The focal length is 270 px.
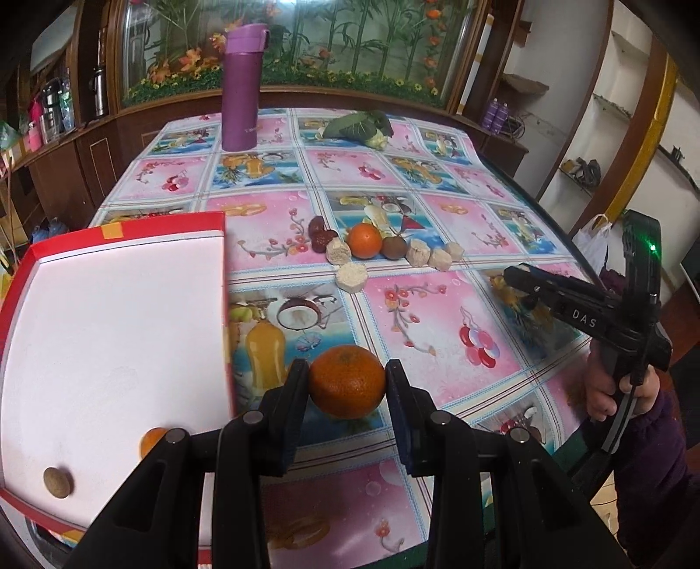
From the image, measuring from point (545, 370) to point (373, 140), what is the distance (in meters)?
0.467

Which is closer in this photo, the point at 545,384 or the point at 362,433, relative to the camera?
the point at 362,433

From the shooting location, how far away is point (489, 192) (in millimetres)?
461

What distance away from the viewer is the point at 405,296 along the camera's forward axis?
0.785ft

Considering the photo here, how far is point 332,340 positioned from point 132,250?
0.214 m

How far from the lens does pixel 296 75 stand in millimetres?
957

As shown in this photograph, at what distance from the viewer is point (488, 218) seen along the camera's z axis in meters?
0.380

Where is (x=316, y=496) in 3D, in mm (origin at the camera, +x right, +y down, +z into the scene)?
(-18, 118, 126)

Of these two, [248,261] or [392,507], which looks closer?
[392,507]

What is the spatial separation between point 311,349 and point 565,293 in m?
0.197

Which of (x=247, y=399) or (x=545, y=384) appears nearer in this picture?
(x=247, y=399)

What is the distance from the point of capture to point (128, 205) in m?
0.246

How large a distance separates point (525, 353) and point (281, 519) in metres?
0.250

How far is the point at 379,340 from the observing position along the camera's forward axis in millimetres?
205

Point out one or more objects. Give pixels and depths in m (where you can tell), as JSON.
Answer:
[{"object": "red box", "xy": [131, 228], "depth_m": 0.191}, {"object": "orange tangerine", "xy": [347, 385], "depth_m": 0.104}, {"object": "green leafy vegetable", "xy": [359, 127], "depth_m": 0.444}, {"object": "tall purple flask", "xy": [239, 88], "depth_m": 0.296}, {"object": "small brown round fruit", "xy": [57, 482]}]

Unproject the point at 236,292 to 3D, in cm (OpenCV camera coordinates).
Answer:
(-9.1, -0.3, 20.8)

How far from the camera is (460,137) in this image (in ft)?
1.946

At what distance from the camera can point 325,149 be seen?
16.74 inches
